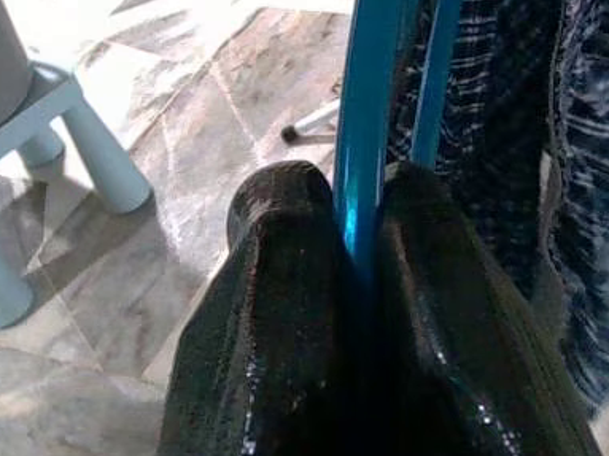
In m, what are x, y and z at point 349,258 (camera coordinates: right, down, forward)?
(0.005, 0.003, 0.074)

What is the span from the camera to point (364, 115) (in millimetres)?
76

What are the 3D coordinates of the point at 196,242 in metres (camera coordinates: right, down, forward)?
(-0.181, 0.022, 1.093)

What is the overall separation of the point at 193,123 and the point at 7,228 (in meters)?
0.385

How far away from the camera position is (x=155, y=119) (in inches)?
50.76

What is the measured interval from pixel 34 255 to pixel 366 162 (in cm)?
115.9

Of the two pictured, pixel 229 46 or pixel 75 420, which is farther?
pixel 229 46

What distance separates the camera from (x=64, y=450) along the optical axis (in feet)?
3.012

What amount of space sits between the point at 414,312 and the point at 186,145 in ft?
3.952

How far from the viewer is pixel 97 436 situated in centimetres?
92.3

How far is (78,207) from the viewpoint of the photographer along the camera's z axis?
118.3 cm

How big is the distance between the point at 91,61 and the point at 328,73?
1.813 ft

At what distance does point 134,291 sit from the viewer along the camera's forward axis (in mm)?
1055

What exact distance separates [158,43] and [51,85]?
20.41 inches

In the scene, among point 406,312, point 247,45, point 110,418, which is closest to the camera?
point 406,312

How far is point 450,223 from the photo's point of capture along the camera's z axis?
0.072m

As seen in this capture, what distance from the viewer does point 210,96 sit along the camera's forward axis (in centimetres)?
130.8

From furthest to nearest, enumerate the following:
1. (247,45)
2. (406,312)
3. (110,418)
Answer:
(247,45), (110,418), (406,312)

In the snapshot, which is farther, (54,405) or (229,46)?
(229,46)

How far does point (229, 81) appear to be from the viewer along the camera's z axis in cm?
132.6

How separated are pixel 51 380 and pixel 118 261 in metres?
0.211

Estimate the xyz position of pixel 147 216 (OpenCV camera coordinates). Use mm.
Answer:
(-276, -21, 1143)

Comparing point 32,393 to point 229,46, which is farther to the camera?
point 229,46
